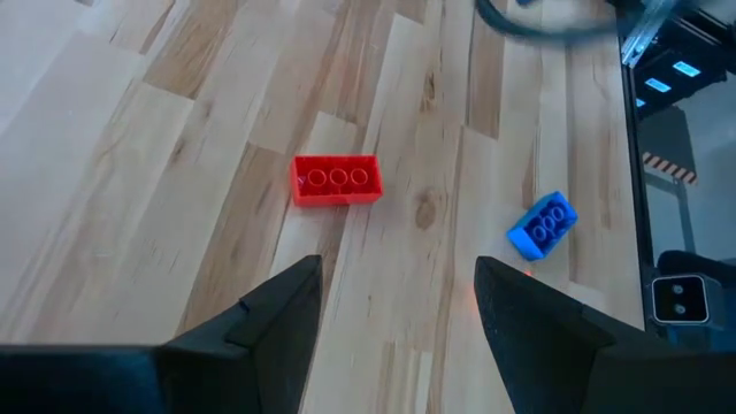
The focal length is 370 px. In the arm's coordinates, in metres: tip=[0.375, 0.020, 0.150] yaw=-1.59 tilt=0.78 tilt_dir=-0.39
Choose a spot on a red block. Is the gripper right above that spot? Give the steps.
Red block: pixel (335, 182)
Going straight down, the gripper lands at: (306, 319)
Offset right in the picture ≈ 0.011 m
Offset up in the picture ≈ 0.094 m
Picture right, in the arm's axes = (cos(yaw), sin(yaw)) = (cos(-1.59), sin(-1.59)) = (-0.019, -1.000)
Picture up, in the arm's axes = (-sin(yaw), cos(yaw)) = (1.000, -0.019)
Move = offset right * picture right + offset up * picture up = 0.011 * (-0.019, -1.000) + 0.094 * (1.000, -0.019) = (0.094, -0.013) m
Goal = tip + move = (0.375, 0.020) + (0.094, -0.013) = (0.469, 0.007) m
Length of the move = sqrt(0.094^2 + (-0.013)^2) = 0.095 m
Lined up (within 0.02 m)? 0.095 >= 0.02, so no
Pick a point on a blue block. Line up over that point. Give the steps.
Blue block: pixel (542, 224)
Going straight down, the gripper lands at: (306, 319)
Offset right in the picture ≈ 0.201 m
Offset up in the picture ≈ 0.084 m
Picture right, in the arm's axes = (cos(yaw), sin(yaw)) = (cos(-1.59), sin(-1.59)) = (-0.019, -1.000)
Picture up, in the arm's axes = (-sin(yaw), cos(yaw)) = (1.000, -0.019)
Move = offset right * picture right + offset up * picture up = 0.201 * (-0.019, -1.000) + 0.084 * (1.000, -0.019) = (0.080, -0.203) m
Goal = tip + move = (0.375, 0.020) + (0.080, -0.203) = (0.455, -0.183) m
Length of the move = sqrt(0.080^2 + (-0.203)^2) = 0.218 m
Already lined up (within 0.02 m)? 0.218 >= 0.02, so no
